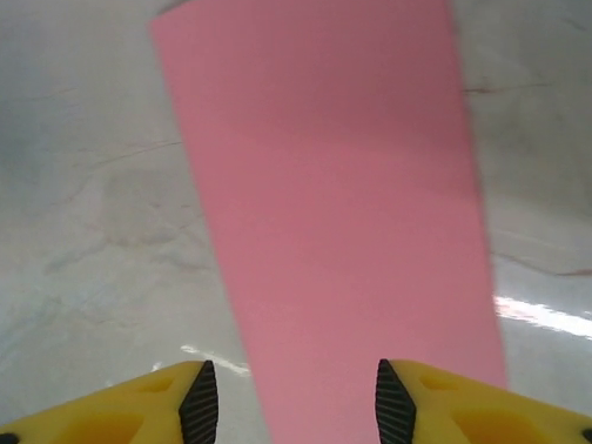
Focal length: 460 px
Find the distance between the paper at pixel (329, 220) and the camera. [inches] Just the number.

6.0

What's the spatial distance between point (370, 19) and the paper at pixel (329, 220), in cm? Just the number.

6.2

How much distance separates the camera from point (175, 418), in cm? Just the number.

6.8

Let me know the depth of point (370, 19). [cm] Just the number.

12.4

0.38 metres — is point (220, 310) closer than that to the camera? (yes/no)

yes

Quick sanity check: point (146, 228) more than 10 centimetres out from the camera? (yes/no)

yes

